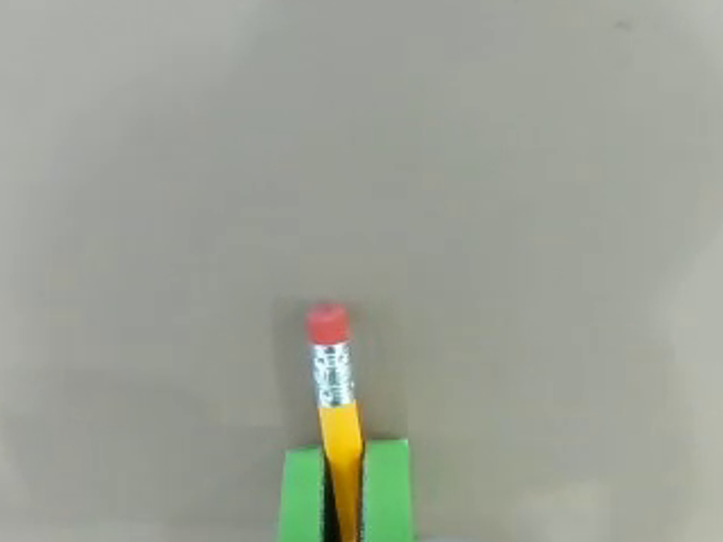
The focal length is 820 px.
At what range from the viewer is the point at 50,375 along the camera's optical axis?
0.149 meters

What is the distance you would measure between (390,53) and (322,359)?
0.053 meters

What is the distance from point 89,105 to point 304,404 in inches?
2.62

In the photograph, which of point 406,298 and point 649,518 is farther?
point 649,518

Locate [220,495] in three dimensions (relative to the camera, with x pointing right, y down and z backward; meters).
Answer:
(-0.028, 0.045, -0.160)

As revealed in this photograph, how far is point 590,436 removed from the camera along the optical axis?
0.157m

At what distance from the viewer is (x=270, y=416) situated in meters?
0.153

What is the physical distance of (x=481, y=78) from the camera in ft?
0.429

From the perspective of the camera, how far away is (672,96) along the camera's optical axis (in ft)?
0.434

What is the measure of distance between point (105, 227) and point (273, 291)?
1.24 inches

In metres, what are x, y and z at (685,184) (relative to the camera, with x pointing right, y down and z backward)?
(0.058, -0.015, -0.138)

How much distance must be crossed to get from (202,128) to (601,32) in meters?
0.068

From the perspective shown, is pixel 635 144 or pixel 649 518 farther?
pixel 649 518

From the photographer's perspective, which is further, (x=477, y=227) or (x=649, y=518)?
(x=649, y=518)

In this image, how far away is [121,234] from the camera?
0.139 m

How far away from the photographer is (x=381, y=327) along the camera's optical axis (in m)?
0.147

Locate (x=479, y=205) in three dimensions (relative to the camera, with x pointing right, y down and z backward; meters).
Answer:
(0.020, -0.011, -0.139)

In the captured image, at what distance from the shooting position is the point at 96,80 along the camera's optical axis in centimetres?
12.9

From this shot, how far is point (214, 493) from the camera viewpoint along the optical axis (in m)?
0.159

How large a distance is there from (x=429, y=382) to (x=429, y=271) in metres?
0.022

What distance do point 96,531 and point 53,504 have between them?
1.1cm
